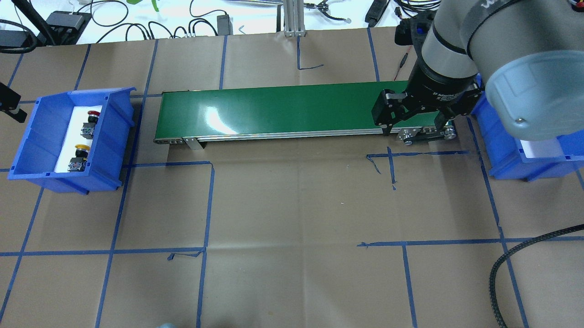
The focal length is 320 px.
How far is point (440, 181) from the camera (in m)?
0.838
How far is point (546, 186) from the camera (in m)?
0.820
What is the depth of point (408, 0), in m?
1.209
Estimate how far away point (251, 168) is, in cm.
87.8
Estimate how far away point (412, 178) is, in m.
0.843
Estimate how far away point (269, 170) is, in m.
0.871
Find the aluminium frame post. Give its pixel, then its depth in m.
(294, 16), 0.995 m
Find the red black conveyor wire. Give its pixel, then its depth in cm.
(401, 64), 99.6 cm
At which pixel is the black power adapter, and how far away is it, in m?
(225, 26), 1.208 m
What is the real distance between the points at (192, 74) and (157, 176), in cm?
36.4
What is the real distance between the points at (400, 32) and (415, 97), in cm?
9.5
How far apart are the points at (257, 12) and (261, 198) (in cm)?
79.0
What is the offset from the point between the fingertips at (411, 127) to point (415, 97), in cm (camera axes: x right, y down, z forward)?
-3.6, -2.9, -11.4
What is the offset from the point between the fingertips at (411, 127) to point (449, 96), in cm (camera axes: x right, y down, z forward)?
-0.4, -2.4, -14.3
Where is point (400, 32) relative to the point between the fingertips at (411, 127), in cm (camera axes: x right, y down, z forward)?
-5.4, -12.2, -10.4
